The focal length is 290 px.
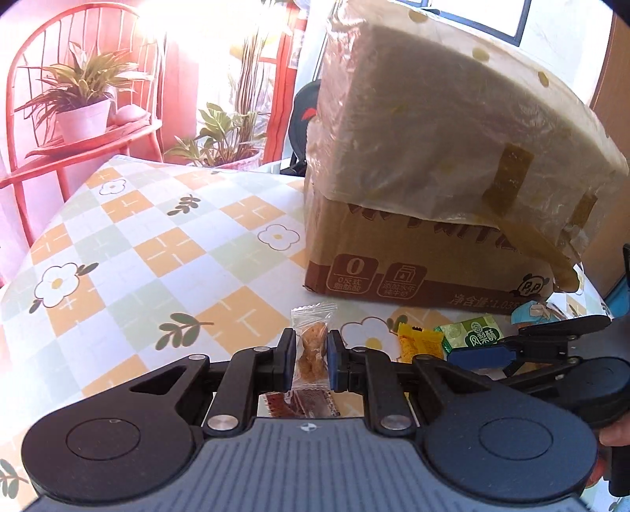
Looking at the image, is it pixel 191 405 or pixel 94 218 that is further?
pixel 94 218

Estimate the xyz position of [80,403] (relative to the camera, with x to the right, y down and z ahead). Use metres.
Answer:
(-0.062, 0.037, 0.055)

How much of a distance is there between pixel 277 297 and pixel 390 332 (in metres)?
0.101

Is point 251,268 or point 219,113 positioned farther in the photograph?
point 219,113

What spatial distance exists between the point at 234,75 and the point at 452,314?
33.08 inches

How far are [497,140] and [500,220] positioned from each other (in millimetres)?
58

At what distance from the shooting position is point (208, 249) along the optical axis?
0.905ft

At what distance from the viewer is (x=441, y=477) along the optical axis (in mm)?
41

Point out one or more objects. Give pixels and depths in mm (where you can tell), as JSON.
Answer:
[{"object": "clear snack", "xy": [312, 347]}, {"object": "table", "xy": [130, 252], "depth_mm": 252}]

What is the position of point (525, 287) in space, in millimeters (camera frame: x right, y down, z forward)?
(227, 22, 249)

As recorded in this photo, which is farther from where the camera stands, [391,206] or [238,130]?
[238,130]

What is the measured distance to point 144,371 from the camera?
0.578ft

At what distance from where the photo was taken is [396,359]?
224 millimetres

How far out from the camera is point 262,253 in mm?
285

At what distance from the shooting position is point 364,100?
144 millimetres

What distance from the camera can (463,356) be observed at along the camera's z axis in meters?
0.199

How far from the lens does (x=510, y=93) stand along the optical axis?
124 millimetres

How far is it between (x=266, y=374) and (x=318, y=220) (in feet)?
0.427
